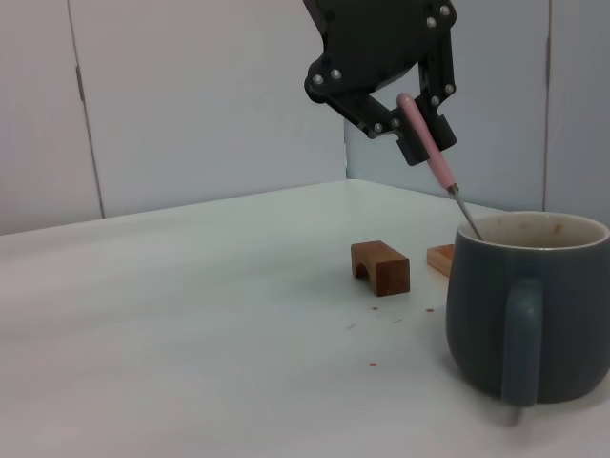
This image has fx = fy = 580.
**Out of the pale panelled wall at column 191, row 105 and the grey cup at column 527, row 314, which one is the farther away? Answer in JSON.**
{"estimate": "pale panelled wall"}

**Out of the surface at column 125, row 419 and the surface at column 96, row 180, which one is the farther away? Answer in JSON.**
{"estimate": "surface at column 96, row 180"}

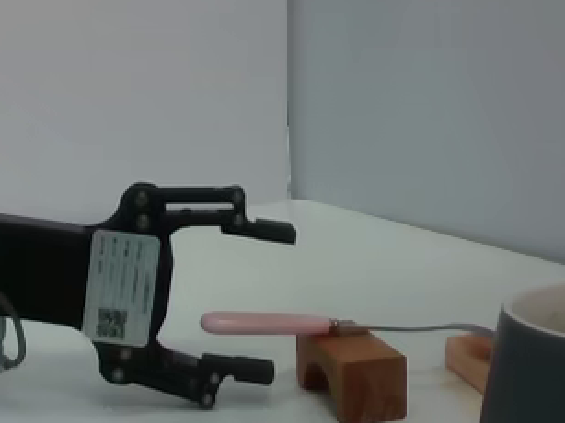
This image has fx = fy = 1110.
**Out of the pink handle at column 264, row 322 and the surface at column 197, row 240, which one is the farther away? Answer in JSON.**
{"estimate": "surface at column 197, row 240"}

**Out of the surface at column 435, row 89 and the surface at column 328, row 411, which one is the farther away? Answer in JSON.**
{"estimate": "surface at column 435, row 89"}

